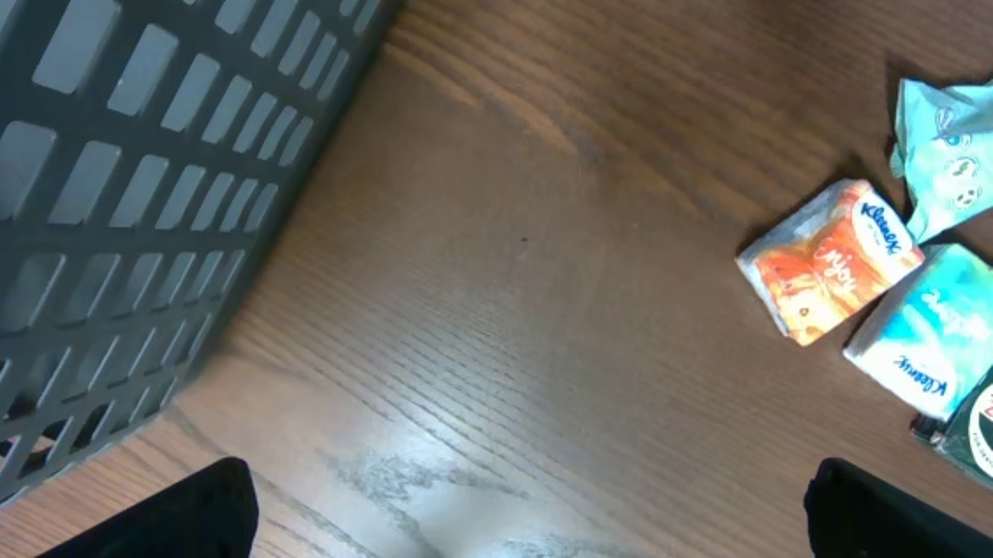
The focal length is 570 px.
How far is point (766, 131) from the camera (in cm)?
30.5
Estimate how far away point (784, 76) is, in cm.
30.4
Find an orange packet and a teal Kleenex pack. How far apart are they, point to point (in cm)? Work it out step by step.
Orange packet: at (835, 254), depth ≈ 27.2 cm
Teal Kleenex pack: at (930, 342), depth ≈ 27.3 cm
Gap in the image plane ≈ 6.3 cm
Depth gap = 27.3 − 27.2 = 0.1 cm
Distance = √(gap in the image plane² + depth gap²) = √(6.3² + 0.1²) = 6.3 cm
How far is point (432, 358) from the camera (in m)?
0.319
